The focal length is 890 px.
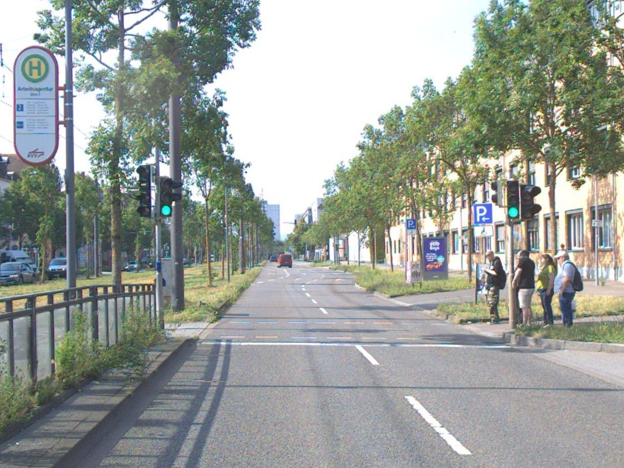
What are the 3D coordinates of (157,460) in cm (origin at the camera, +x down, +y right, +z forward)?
(168, -120, 688)

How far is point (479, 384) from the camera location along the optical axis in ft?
37.0

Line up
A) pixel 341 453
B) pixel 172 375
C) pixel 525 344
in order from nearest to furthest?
pixel 341 453
pixel 172 375
pixel 525 344

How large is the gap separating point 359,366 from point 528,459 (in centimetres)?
609

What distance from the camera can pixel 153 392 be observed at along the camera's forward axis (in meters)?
10.4

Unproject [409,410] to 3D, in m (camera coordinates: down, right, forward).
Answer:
(1.75, 1.02, 9.26)

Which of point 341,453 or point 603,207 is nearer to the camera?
point 341,453

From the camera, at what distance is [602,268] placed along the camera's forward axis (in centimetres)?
4227

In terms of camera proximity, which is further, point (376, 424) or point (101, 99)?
point (101, 99)

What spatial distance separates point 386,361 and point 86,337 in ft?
18.0

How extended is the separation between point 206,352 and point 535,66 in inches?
655

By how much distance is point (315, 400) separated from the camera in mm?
9816

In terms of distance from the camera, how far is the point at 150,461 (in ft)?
22.4

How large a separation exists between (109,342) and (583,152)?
2180cm

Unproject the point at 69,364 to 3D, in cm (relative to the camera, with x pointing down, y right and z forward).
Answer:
(129, -251, 916)

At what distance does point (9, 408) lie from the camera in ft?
21.0

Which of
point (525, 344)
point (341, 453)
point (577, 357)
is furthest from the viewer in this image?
point (525, 344)

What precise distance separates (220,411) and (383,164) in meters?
49.6

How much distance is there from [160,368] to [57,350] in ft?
8.17

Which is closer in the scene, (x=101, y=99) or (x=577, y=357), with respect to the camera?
(x=577, y=357)

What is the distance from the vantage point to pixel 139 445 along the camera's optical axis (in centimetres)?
738

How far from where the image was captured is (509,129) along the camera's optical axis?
1120 inches

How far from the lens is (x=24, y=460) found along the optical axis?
20.1ft
